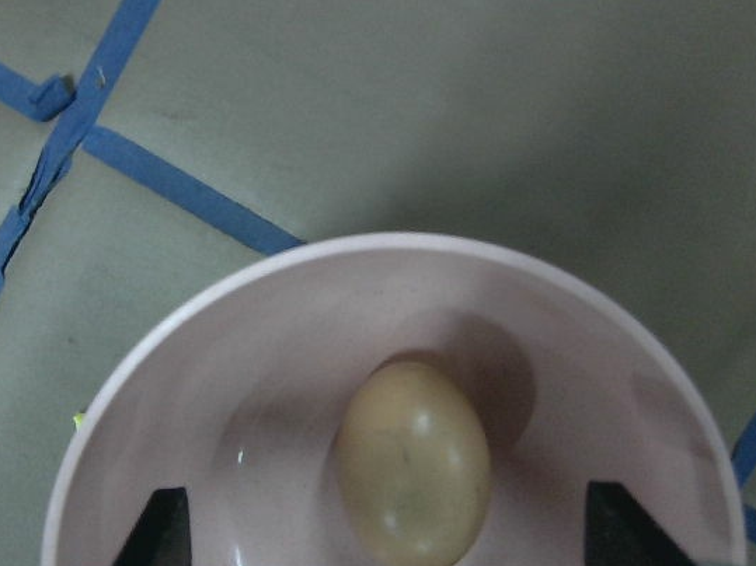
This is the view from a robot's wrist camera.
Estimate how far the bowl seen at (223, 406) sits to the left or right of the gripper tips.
I'd say 44 mm to the left.
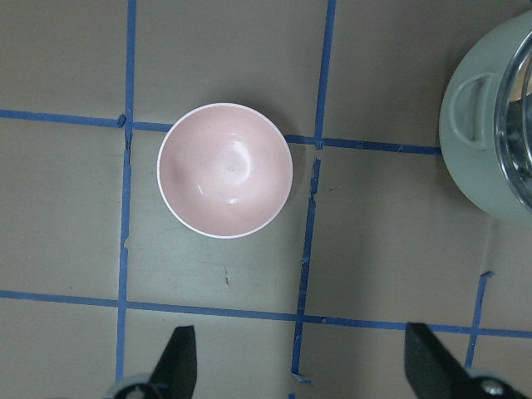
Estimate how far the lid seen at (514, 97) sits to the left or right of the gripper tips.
I'd say 232 mm to the right.
